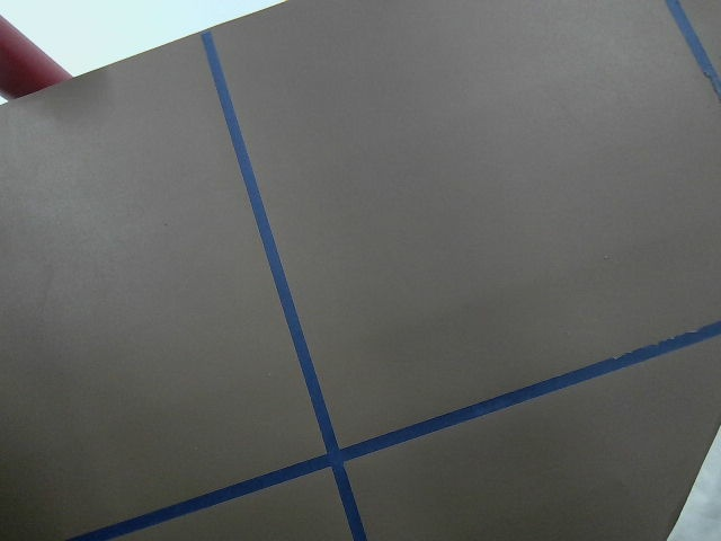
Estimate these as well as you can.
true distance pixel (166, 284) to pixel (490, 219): 28.2 cm
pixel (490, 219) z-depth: 43.9 cm
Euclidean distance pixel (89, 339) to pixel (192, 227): 13.0 cm
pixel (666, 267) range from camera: 42.0 cm
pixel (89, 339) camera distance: 44.9 cm
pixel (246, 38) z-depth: 48.6 cm
